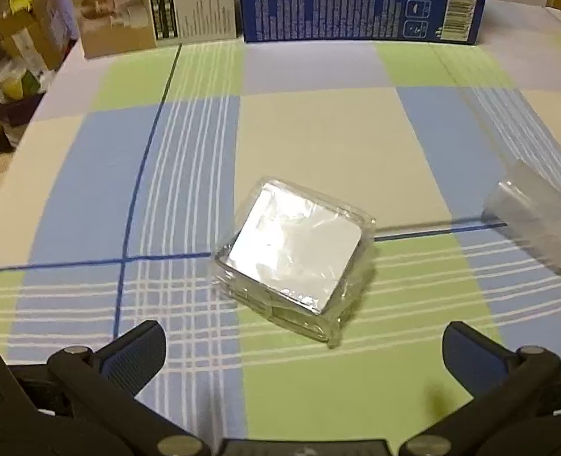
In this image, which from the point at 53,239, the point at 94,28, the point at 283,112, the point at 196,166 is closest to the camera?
the point at 53,239

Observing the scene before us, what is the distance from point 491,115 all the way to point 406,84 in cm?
8.7

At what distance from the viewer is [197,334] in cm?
22.5

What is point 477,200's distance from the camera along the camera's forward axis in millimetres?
283

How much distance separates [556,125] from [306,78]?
0.252 metres

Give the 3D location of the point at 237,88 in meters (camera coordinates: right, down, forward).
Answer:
(-0.041, -0.128, 0.376)

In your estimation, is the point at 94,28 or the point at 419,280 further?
the point at 94,28

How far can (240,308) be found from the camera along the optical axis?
0.236m

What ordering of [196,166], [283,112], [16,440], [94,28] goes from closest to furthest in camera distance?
1. [16,440]
2. [196,166]
3. [283,112]
4. [94,28]

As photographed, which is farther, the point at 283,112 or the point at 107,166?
the point at 283,112

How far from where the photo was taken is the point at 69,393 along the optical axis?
0.253 feet

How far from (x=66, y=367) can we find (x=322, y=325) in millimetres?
147

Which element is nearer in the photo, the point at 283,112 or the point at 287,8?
the point at 283,112

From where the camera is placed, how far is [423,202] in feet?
0.930

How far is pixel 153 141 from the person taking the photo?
0.331 metres

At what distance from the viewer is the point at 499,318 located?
0.223m

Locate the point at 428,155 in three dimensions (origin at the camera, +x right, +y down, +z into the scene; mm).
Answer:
(115, -57, 315)

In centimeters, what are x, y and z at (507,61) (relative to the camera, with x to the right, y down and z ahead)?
(26.6, -19.8, 42.5)

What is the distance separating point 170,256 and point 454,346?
0.608 ft

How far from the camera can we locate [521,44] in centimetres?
46.1

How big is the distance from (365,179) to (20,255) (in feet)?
0.829

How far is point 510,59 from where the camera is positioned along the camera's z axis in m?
0.427

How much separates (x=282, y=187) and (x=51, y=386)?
0.176 meters
